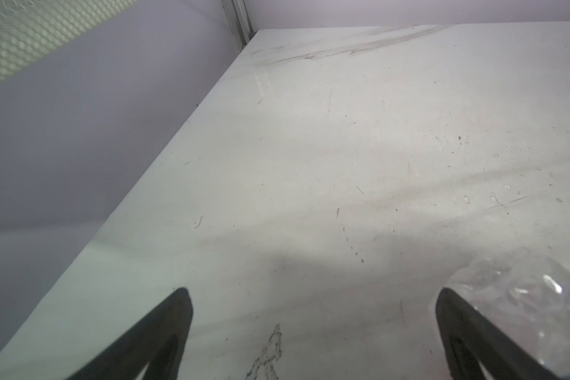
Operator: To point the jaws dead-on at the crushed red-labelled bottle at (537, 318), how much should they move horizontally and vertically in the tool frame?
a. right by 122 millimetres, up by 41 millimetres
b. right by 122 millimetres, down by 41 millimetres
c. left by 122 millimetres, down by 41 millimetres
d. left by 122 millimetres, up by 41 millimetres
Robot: b.
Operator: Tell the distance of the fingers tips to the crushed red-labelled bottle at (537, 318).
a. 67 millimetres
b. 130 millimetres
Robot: b.
